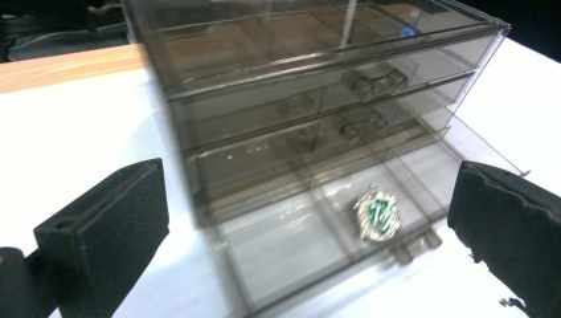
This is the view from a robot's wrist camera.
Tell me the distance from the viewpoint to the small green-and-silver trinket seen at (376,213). It's 8.0 in away.
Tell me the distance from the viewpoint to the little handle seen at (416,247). It's 7.0 in away.
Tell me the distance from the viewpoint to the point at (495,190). It's 2.8 in away.
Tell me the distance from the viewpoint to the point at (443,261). It's 7.4 in away.
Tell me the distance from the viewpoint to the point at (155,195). It's 3.2 in away.
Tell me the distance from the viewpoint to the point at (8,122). It's 9.3 in away.
